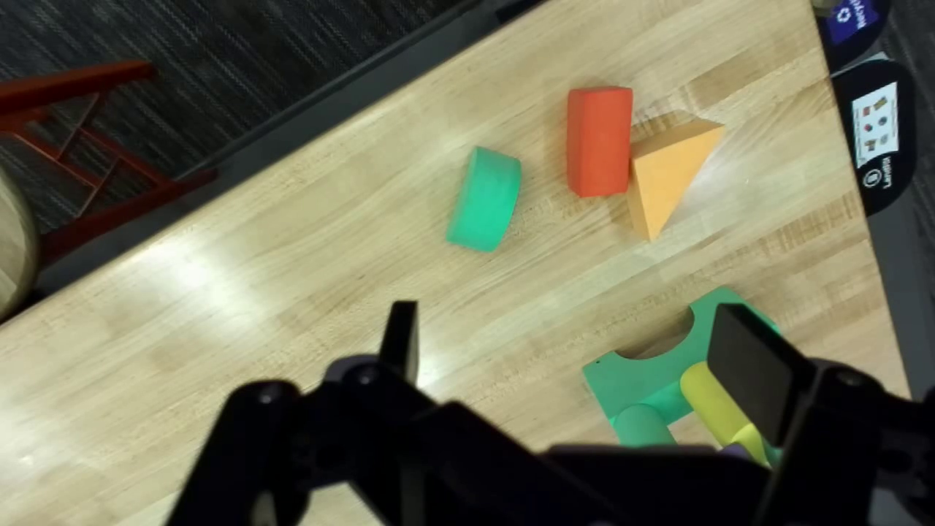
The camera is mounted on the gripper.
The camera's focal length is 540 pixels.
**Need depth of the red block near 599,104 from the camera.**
Somewhere near 37.6 cm.

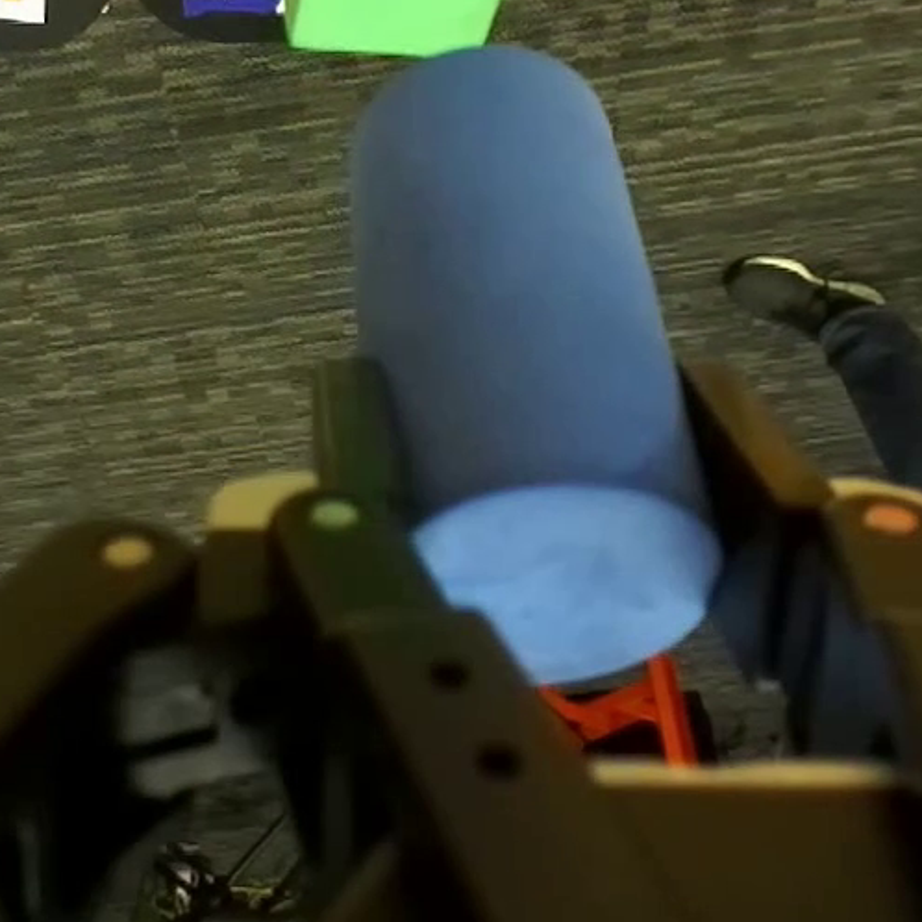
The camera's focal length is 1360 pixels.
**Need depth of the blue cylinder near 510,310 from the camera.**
Somewhere near 15.5 cm.

